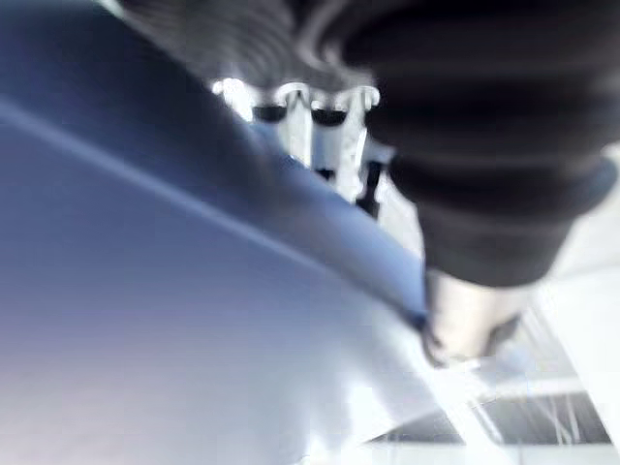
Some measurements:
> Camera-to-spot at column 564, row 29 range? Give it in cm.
Approx. 8 cm
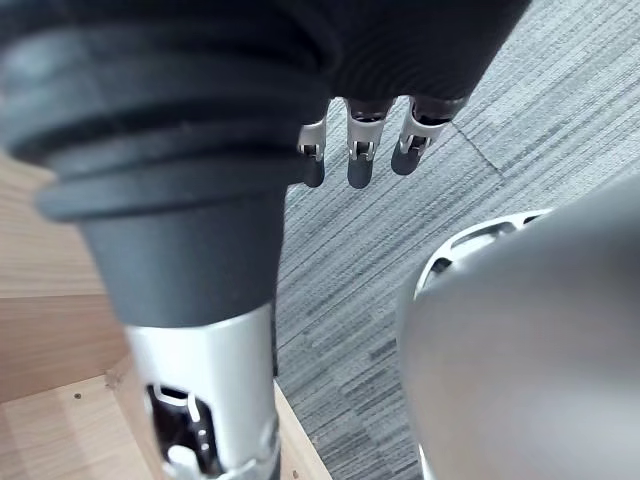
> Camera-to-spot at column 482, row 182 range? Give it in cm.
Approx. 53 cm
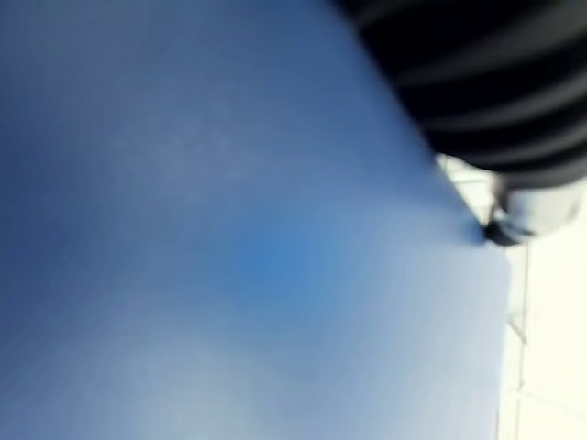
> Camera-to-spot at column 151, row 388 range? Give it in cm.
Approx. 6 cm
